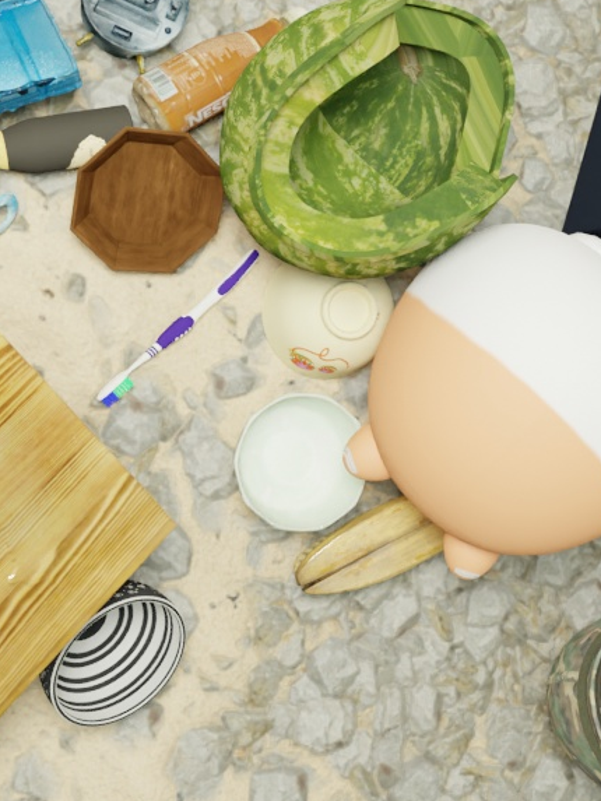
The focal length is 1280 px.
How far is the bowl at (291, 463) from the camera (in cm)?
109.4
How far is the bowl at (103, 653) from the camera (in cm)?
103.5
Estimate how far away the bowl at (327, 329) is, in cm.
110.2
